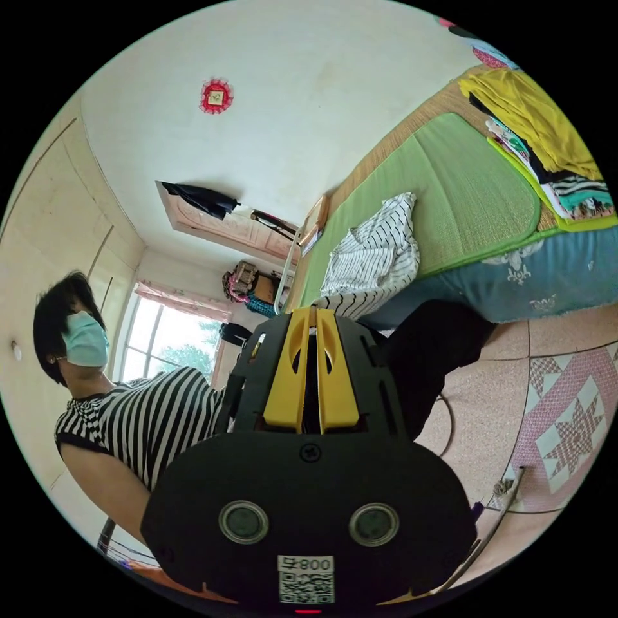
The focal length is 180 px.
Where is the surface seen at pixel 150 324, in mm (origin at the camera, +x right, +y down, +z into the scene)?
(-3062, 176, 2623)

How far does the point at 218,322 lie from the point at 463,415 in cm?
349.9

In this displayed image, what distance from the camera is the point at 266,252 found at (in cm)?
244.3

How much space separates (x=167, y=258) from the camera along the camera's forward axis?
259.7 centimetres

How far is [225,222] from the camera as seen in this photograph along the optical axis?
1846 millimetres

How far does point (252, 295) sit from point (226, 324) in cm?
81.8

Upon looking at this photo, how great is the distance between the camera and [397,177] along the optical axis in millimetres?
542

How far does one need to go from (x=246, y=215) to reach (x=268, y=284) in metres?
1.262

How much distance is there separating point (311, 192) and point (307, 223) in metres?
0.259

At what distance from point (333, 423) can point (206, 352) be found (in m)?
3.634

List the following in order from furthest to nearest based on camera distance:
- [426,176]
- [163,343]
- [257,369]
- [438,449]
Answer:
[163,343], [438,449], [426,176], [257,369]

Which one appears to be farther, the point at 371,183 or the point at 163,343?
the point at 163,343

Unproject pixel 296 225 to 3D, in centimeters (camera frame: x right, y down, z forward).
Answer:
(-16.4, -88.8, 166.8)

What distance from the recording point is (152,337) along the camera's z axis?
261.9 cm

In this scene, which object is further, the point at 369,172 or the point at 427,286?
the point at 369,172

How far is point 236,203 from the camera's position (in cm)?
140.1

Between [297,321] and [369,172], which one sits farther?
[369,172]

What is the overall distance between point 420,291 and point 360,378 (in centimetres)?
40.8

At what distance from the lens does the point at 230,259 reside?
2604 mm

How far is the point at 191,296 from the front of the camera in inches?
108.47

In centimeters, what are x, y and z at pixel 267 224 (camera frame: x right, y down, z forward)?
(-45.7, -91.3, 166.0)

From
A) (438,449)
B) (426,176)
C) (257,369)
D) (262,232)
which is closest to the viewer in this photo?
(257,369)

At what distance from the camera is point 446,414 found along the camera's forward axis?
602mm
